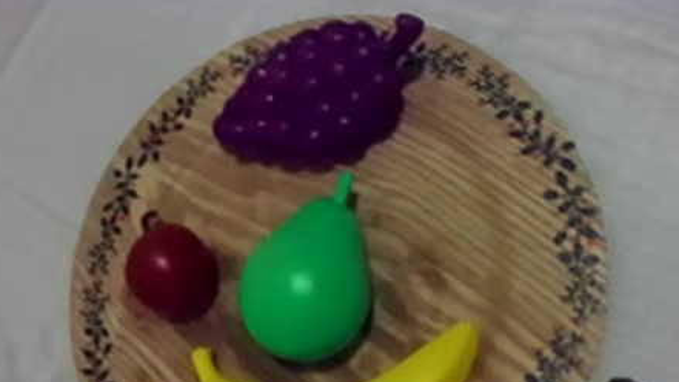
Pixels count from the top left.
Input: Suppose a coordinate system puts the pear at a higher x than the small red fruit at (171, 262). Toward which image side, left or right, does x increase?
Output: right
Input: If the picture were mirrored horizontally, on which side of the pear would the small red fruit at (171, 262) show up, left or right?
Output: right
